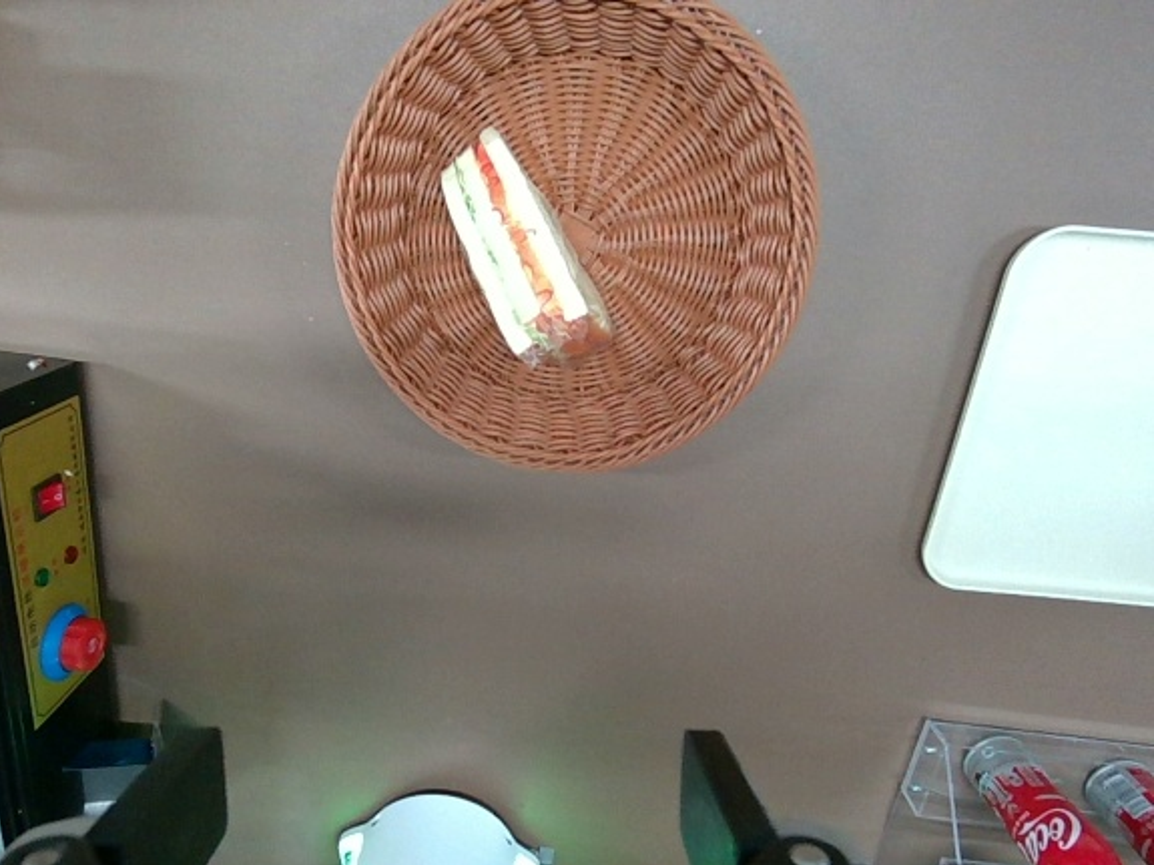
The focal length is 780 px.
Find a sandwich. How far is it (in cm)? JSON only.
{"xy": [524, 249], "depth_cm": 43.2}
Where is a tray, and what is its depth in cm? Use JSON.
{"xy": [1060, 420], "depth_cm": 54.9}
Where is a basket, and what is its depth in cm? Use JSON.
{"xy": [579, 223], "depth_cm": 50.5}
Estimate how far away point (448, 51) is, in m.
0.44
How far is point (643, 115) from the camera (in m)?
0.48
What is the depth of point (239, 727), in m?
0.70
